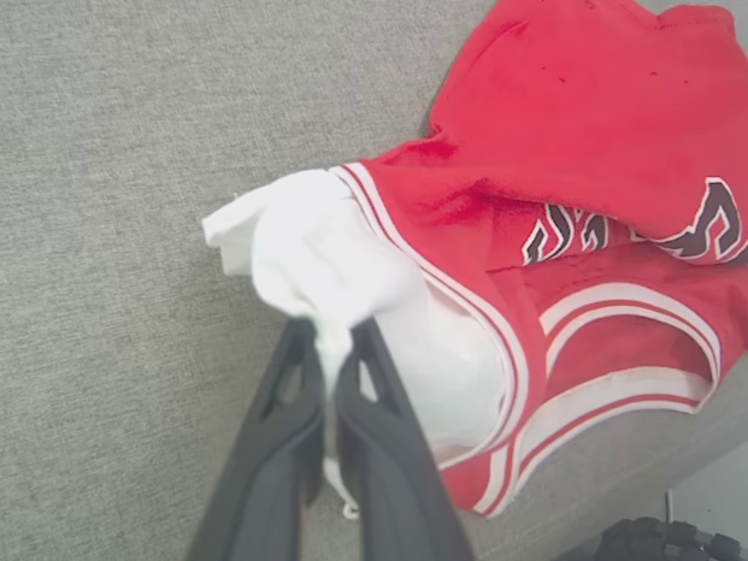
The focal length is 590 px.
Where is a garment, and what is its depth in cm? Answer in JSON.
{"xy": [612, 213], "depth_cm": 25.5}
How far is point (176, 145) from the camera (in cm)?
23.5
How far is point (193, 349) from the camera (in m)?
0.214
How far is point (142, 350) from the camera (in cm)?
20.6
